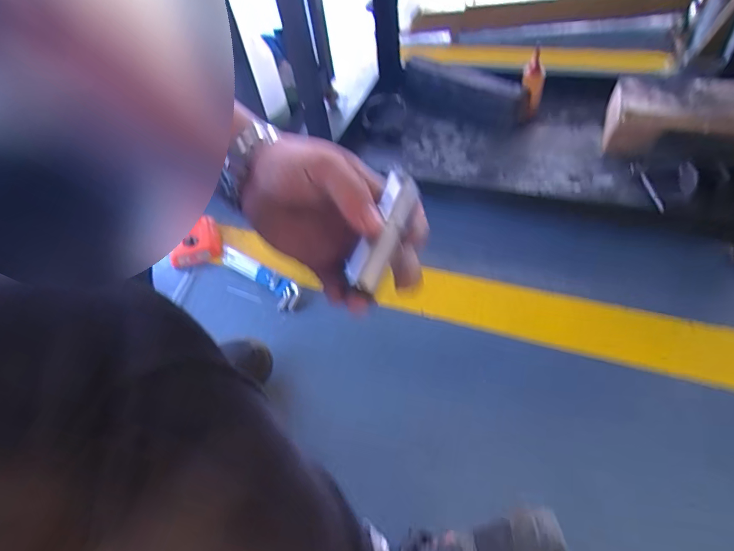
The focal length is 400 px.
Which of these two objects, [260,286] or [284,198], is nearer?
[284,198]

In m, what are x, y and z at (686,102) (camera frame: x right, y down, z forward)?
(0.600, -0.325, 0.762)

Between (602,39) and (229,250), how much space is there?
1.313 m

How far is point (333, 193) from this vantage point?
250 mm

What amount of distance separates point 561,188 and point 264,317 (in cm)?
63.1

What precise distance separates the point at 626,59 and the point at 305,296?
1.074 m

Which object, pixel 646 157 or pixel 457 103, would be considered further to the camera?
pixel 457 103

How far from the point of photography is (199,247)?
34.45 inches

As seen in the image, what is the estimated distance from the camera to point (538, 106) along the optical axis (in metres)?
0.884

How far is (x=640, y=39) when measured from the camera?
125.7 centimetres

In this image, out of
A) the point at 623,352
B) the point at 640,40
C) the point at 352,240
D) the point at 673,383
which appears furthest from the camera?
the point at 640,40

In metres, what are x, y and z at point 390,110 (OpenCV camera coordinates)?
(0.058, -0.413, 1.016)

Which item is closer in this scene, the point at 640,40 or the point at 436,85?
the point at 436,85

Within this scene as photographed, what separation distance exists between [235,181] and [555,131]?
32.54 inches

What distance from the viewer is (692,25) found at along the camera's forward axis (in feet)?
3.717

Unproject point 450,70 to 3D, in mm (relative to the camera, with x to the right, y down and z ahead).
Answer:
(225, -550, 1089)

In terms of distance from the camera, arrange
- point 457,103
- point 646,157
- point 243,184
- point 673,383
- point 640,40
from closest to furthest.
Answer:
1. point 243,184
2. point 673,383
3. point 646,157
4. point 457,103
5. point 640,40

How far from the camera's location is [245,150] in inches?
11.30

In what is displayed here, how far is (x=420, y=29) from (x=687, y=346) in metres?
1.308

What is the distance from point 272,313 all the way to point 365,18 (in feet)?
3.468

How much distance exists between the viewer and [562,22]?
121.7 cm

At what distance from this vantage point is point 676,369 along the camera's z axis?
60.7 cm

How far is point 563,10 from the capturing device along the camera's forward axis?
119.8 centimetres
